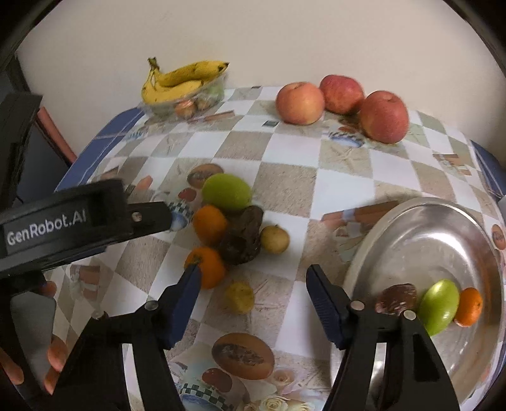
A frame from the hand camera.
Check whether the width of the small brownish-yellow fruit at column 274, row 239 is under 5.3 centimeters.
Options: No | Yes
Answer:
Yes
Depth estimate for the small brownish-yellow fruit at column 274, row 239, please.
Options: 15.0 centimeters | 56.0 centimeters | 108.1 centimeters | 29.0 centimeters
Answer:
15.0 centimeters
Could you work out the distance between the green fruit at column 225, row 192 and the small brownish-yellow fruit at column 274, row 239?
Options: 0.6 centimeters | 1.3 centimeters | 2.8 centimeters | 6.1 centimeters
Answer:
6.1 centimeters
